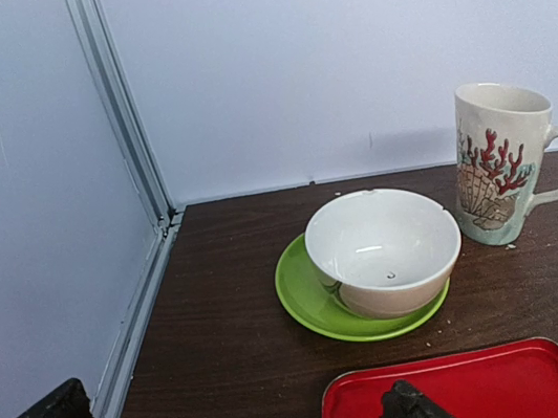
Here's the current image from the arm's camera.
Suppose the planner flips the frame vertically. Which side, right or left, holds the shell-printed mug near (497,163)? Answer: right
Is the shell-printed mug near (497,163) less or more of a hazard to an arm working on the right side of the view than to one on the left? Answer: more
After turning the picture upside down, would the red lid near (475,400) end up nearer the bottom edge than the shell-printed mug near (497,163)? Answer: no
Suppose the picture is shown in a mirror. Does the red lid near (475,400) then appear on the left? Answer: yes
